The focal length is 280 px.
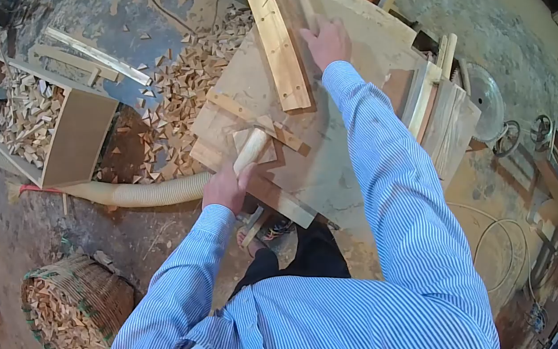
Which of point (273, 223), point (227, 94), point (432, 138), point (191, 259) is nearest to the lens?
point (191, 259)

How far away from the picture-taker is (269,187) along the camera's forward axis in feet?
2.089

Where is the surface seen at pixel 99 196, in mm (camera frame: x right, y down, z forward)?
(-1153, 126, 1499)

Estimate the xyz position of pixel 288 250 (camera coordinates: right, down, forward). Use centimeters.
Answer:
(6.0, 42.4, 151.2)

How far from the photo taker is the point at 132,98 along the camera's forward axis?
1461mm

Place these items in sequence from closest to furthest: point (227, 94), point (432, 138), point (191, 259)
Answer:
point (191, 259), point (432, 138), point (227, 94)

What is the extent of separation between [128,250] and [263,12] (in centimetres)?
157.0

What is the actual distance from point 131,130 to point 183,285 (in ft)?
4.537

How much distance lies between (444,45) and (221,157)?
41.10 inches

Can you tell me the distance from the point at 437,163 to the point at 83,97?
144.1cm

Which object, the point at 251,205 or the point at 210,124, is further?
the point at 251,205

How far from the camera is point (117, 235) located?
1.508m

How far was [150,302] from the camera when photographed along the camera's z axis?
0.353 metres

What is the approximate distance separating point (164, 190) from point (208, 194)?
3.211 ft

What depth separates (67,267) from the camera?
1.138m

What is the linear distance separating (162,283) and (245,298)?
0.475 feet

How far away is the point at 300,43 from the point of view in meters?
0.600

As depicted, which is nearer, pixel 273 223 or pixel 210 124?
pixel 210 124

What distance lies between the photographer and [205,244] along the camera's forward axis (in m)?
0.471

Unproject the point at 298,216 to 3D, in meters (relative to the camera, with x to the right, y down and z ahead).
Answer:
(0.048, 0.098, 0.649)

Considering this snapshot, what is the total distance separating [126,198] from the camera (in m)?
1.431

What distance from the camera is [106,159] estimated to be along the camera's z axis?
4.955 ft
